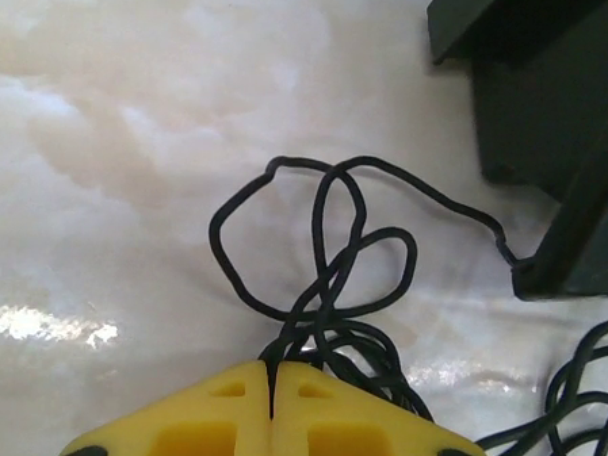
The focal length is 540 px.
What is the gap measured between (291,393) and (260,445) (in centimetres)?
1.5

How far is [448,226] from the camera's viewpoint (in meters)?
0.113

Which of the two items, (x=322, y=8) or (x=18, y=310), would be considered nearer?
(x=18, y=310)

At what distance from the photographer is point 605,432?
11.0 cm

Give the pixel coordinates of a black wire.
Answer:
(316, 228)

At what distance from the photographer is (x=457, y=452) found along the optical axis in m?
0.066

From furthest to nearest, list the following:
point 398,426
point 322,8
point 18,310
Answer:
1. point 322,8
2. point 18,310
3. point 398,426

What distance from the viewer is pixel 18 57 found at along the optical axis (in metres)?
0.101

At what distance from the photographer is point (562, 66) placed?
0.090 m

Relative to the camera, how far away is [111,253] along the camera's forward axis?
3.87 inches

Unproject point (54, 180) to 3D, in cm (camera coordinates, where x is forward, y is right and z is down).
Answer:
(9.8, -4.8, -0.9)

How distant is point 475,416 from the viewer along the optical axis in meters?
0.107

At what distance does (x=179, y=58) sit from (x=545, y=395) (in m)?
0.100

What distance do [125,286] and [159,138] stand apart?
1.16 inches

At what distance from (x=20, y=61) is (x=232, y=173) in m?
0.048

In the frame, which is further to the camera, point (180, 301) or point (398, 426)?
point (180, 301)

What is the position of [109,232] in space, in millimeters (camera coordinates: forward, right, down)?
(99, -37, 1)

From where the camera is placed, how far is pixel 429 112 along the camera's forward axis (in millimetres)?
116
